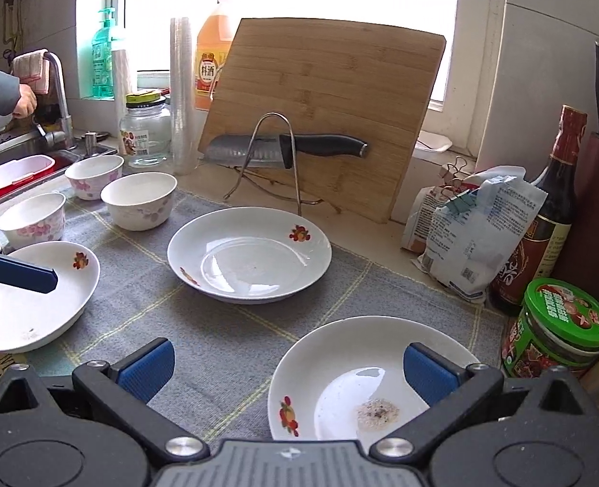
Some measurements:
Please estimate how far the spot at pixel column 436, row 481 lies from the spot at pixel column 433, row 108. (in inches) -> Around 22.8 in.
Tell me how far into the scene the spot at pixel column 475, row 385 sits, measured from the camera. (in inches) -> Roughly 3.0 in from the viewpoint.
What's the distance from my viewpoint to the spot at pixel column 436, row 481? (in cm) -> Somewhere near 4.3 cm.
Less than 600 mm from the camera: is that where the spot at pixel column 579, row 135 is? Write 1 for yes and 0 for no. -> 1
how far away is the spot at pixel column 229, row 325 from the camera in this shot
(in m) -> The camera is 0.327 m from the spot at pixel column 229, row 325.
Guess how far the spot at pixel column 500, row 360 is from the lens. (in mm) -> Its depth is about 304 mm.
